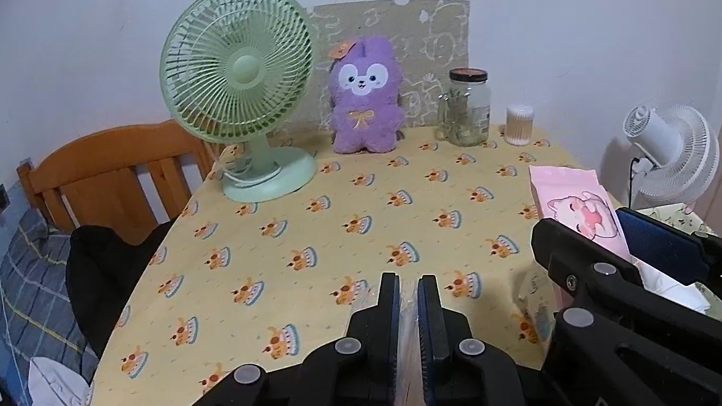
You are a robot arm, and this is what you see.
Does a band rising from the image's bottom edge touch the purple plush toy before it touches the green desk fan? yes
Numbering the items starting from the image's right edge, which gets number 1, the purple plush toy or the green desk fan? the purple plush toy
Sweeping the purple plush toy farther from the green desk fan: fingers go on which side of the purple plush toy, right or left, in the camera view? left
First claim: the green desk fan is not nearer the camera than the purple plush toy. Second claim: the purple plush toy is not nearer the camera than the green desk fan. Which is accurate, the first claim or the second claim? the second claim
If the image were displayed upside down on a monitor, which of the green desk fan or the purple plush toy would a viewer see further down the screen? the green desk fan
